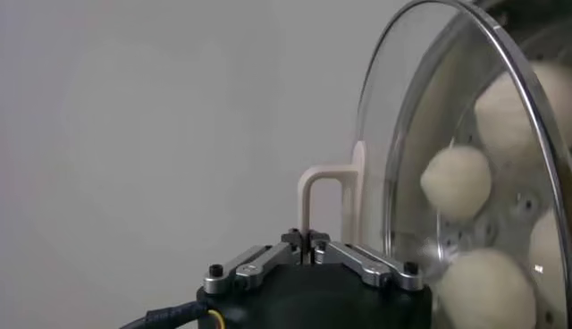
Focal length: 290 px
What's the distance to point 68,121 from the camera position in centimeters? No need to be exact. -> Along the camera's viewing axis, point 68,121 is 51 cm out.
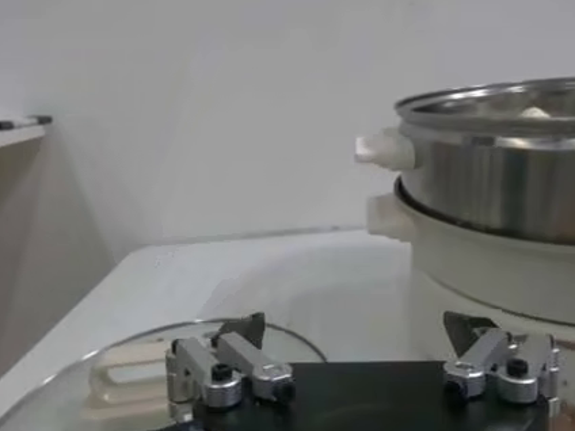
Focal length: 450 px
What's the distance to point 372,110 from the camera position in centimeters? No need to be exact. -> Along the camera's viewing axis, point 372,110 is 66 cm out.
